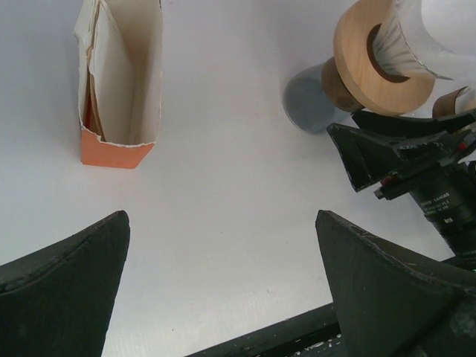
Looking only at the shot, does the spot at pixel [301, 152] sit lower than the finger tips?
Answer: No.
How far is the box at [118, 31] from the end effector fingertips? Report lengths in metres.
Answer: Approx. 0.247 meters.
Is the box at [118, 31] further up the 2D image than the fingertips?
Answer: Yes.
